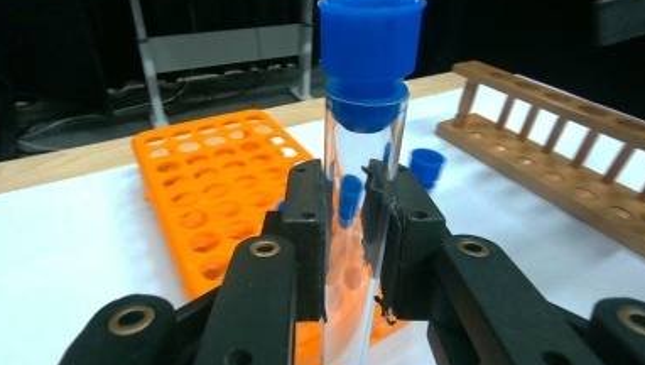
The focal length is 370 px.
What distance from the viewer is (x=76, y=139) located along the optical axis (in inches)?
61.16

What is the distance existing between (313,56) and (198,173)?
2.260m

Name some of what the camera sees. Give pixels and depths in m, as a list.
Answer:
- wooden tube rack (563, 171): 0.365 m
- blue cap (368, 44): 0.050 m

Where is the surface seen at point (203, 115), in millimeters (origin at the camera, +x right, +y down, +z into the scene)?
(-589, -329, 1793)

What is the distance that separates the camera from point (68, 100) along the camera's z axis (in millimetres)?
1507

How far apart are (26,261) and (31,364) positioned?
0.087 meters

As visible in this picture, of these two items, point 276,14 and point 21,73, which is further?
point 276,14

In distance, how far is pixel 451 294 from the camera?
0.058 meters

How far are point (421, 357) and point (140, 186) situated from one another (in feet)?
0.881

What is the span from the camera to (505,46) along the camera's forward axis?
3.979ft

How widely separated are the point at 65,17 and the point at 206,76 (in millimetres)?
905

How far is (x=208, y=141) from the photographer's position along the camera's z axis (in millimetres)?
313

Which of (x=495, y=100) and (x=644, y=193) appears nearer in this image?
(x=644, y=193)

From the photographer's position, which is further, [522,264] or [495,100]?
[495,100]

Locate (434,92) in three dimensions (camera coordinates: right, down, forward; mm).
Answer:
(183, -148, 603)

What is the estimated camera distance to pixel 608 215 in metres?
0.314

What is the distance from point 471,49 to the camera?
1339 mm

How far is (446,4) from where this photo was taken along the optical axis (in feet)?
4.511
